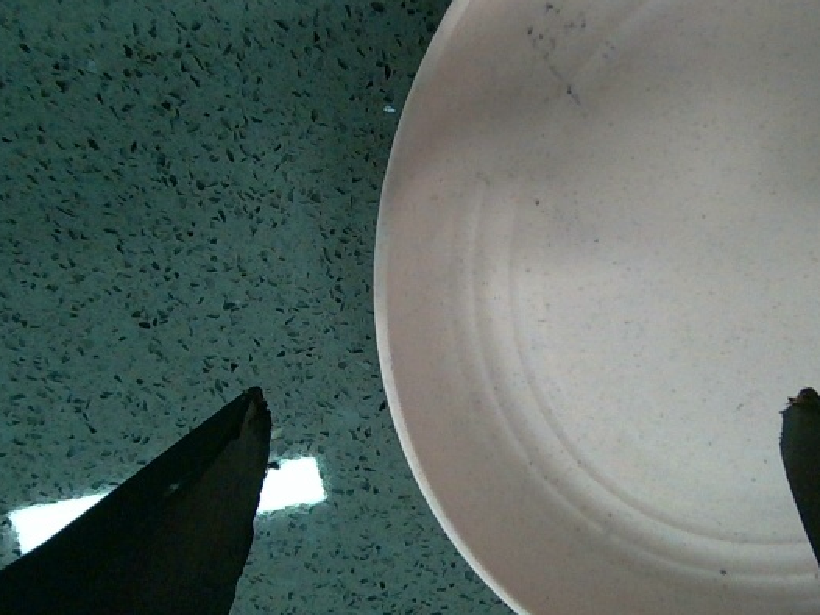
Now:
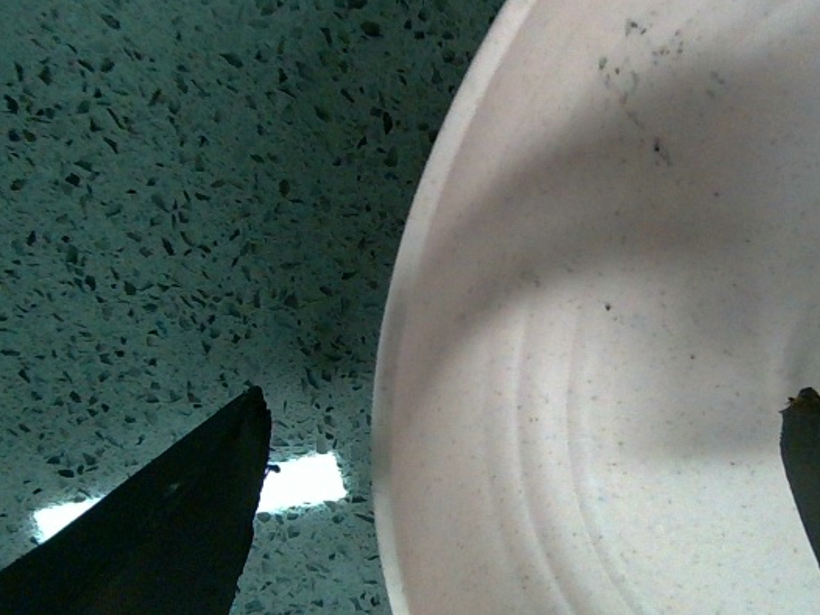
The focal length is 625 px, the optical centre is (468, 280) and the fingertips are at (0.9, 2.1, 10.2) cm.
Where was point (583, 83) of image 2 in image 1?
[517, 43]
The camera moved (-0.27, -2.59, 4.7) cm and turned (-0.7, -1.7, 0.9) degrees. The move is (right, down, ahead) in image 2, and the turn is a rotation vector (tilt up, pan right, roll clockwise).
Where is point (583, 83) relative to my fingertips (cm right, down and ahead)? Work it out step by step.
Match in image 1: (517, 43)
Lens distortion: small
With the camera's turn undone = (517, 43) rotated by (0.7, 1.7, -0.9) degrees = (532, 33)
Parallax in x = 532 − 583 = -51 px
Pixels from centre = 532 − 468 = 64 px
Depth = (focal length × move right − pixels from centre × move ahead) / parallax = (625 × (-0.27) − 64 × 4.7) / (-51) = (-168.75 − 300.8) / (-51) = -469.55 / (-51) = 9.2 cm
Right of the camera = (x − centre x) × depth / focal length = (583 − 468) × 9.2 / 625 = 1.7 cm
Down from the camera = (y − centre y) × depth / focal length = (83 − 280) × 9.2 / 625 = -2.9 cm
Offset = (right, down, depth) − fingertips = (1.7, -2.9, 9.2) − (0.9, 2.1, 10.2) = (0.8, -5.0, -1.0) cm
Between the fingers? no
